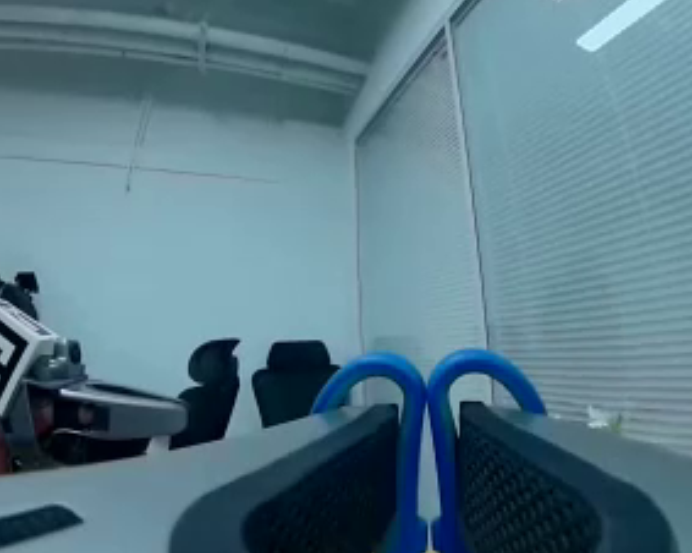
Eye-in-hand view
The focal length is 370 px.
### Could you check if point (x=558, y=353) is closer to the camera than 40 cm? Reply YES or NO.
NO

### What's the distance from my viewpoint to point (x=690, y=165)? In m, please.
0.471 m

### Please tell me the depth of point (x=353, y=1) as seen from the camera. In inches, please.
81.4 in

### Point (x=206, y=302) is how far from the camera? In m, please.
2.145 m

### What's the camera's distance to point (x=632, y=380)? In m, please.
0.615 m

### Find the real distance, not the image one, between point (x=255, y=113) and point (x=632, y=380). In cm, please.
252.5 cm

